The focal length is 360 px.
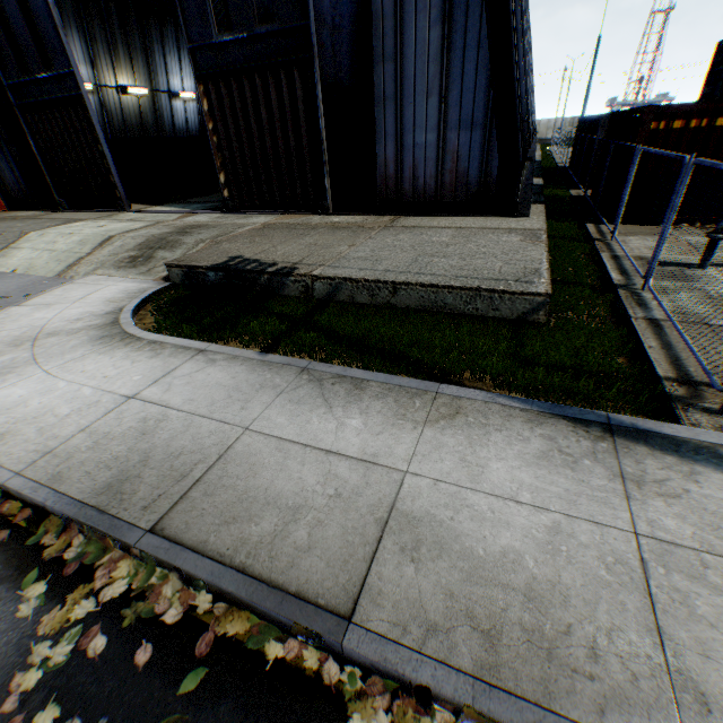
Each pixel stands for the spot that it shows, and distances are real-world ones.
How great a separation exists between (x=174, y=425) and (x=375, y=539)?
2.75 metres

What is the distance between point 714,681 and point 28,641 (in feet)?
14.5

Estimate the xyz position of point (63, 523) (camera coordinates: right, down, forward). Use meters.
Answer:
(-2.75, 1.50, 3.34)

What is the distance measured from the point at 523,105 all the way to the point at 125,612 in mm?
12121

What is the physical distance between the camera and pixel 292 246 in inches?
360

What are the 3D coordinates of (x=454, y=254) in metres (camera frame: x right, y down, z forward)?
(1.99, -2.28, 7.71)

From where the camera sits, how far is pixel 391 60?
1005 centimetres

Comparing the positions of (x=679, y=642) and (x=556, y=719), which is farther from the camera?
(x=679, y=642)

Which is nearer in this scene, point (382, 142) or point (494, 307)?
point (494, 307)

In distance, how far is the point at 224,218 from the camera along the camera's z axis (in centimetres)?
1338

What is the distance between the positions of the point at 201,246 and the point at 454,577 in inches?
407

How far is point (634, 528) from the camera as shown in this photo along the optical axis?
2844mm

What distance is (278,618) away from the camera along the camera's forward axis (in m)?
2.54

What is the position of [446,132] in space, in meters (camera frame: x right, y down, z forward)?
(2.46, -6.60, 10.42)

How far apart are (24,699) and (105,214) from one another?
19.0m

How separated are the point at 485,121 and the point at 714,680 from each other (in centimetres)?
1163

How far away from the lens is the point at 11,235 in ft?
44.5

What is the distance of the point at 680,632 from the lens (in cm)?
225

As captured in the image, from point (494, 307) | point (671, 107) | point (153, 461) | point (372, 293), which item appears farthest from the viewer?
point (671, 107)

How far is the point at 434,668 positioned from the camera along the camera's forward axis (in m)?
2.17

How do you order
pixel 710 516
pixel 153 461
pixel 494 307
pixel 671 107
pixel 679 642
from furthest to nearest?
pixel 671 107
pixel 494 307
pixel 153 461
pixel 710 516
pixel 679 642

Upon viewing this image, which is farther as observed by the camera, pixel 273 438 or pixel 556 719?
pixel 273 438

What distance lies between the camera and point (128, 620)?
266cm
